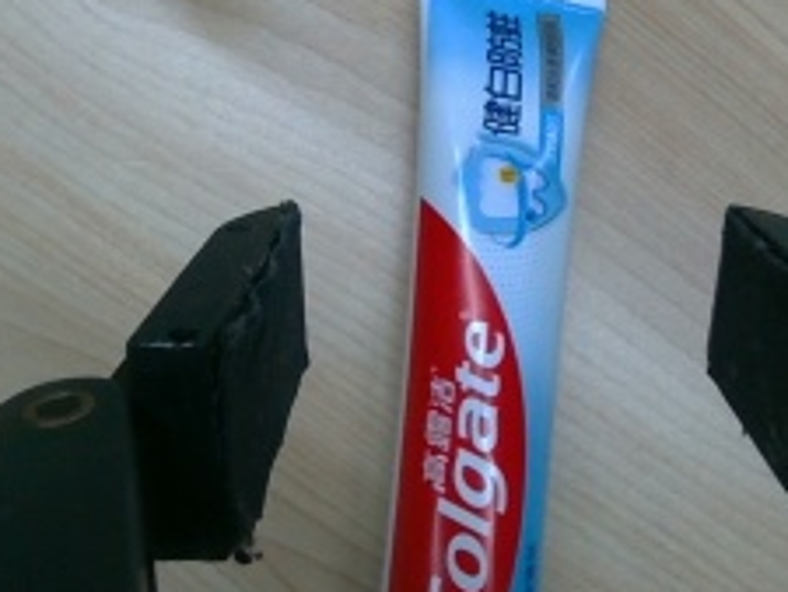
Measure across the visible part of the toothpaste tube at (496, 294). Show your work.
Real size ≈ 3.7 cm
Edges: (414, 289), (561, 298)
Size in the image = √((561 - 414)² + (298 - 289)²) = 147 px
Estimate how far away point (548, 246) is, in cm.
19.6
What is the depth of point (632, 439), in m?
0.214
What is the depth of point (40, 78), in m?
0.210
